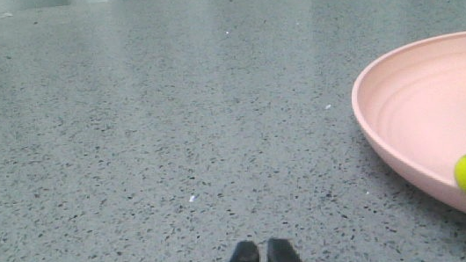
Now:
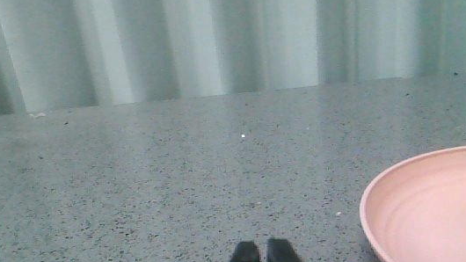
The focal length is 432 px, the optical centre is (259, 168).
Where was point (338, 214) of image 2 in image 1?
[328, 106]
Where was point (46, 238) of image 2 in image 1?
[16, 136]
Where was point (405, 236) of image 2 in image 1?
[399, 125]
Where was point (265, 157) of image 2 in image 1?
[251, 53]
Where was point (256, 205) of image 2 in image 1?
[241, 100]
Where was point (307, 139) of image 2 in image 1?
[296, 34]
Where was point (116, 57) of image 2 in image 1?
out of view
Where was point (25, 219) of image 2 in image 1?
out of view
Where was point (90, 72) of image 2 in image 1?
out of view
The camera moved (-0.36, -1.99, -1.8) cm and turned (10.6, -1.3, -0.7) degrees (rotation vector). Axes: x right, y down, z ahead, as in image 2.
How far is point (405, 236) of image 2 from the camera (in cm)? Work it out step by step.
Same point in image 1: (399, 125)
Lens distortion: small
Without the rotation = (399, 125) rotated by (-10.6, 1.3, 0.7) degrees = (410, 207)
Shift in y = 207 - 236 = -29 px
Pixels from centre = 207 - 168 = 39 px
Depth = (focal length × move down - pixels from centre × move ahead) / shift = (432 × (-1.99) - 39 × (-1.8)) / (-29) = (-859.68 - (-70.2)) / (-29) = -789.48 / (-29) = 27.2 cm
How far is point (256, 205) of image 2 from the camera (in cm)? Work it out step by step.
Same point in image 1: (241, 100)
Lens distortion: small
Without the rotation = (241, 100) rotated by (-10.6, 1.3, 0.7) degrees = (251, 180)
Shift in y = 180 - 205 = -25 px
Pixels from centre = 180 - 168 = 12 px
Depth = (focal length × move down - pixels from centre × move ahead) / shift = (432 × (-1.99) - 12 × (-1.8)) / (-25) = (-859.68 - (-21.6)) / (-25) = -838.08 / (-25) = 33.5 cm
